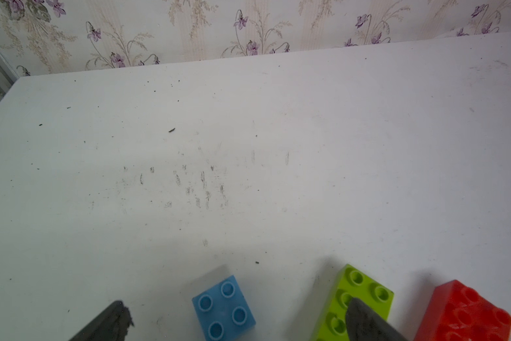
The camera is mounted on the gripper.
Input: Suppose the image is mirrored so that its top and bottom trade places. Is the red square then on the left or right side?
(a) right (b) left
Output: a
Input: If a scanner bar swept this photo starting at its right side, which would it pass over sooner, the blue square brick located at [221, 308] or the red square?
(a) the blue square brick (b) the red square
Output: b
